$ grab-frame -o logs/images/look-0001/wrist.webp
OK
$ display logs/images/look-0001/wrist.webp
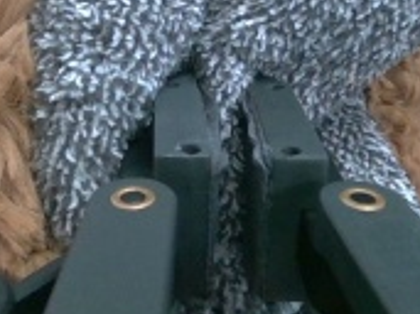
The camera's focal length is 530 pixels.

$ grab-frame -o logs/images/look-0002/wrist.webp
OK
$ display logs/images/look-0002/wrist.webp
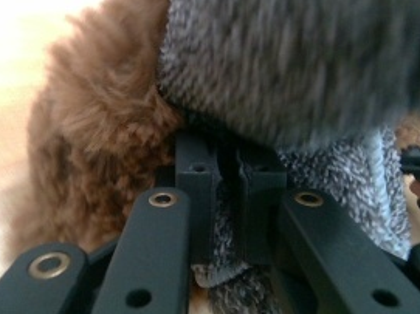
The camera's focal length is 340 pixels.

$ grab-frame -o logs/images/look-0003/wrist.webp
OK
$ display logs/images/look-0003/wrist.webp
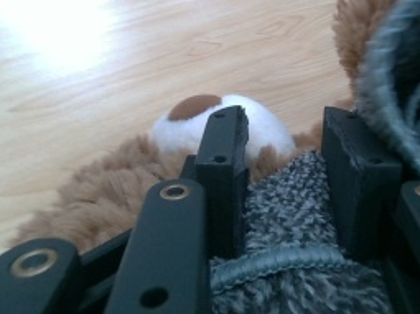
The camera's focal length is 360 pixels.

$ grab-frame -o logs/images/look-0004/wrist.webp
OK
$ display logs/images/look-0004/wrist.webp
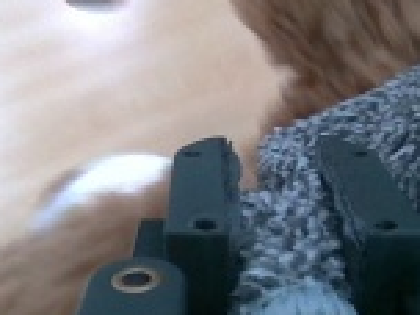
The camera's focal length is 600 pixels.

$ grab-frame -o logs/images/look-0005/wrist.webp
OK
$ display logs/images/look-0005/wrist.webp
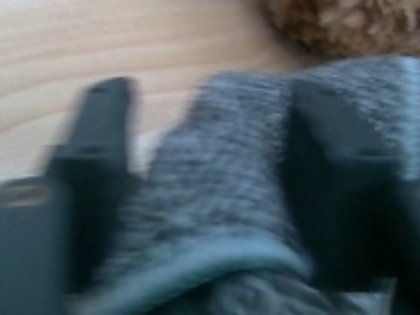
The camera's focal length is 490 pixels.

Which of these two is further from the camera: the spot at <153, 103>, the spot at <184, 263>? the spot at <153, 103>
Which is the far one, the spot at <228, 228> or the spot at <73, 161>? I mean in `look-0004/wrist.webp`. the spot at <73, 161>
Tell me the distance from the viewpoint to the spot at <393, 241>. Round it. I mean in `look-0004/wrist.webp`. roughly 8 cm
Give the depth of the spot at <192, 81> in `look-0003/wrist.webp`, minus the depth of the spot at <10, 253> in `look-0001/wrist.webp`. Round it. 17 cm
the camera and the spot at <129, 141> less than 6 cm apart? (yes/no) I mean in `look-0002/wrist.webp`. no
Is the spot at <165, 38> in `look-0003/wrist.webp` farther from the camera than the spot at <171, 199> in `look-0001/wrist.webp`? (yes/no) yes
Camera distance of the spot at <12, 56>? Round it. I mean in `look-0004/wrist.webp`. roughly 39 cm
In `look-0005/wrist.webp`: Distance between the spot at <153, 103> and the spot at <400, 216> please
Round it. roughly 13 cm
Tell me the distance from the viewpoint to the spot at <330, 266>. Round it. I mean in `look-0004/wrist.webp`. roughly 9 cm
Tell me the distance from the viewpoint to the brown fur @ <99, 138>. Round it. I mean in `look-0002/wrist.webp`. roughly 11 cm
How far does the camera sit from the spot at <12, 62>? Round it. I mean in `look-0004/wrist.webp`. roughly 38 cm
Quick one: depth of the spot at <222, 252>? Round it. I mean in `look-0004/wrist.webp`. roughly 8 cm
